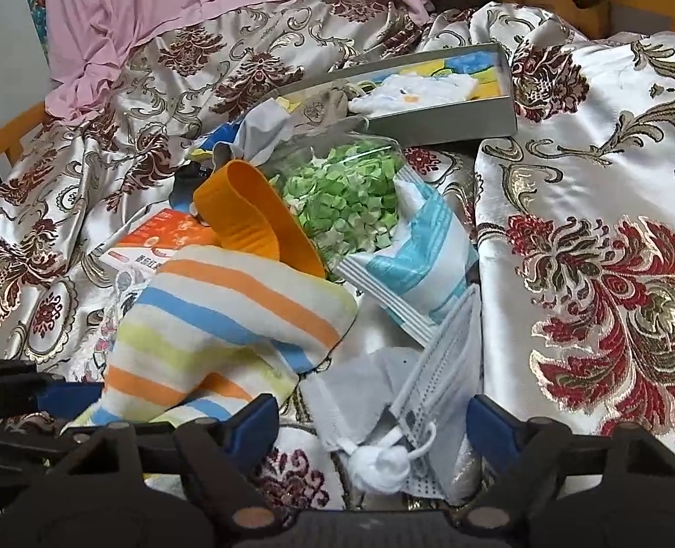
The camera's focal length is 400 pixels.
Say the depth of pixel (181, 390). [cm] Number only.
18.4
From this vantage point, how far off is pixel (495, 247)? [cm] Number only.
22.2
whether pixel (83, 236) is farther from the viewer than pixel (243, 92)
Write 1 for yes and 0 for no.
0
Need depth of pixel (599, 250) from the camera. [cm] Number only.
19.5
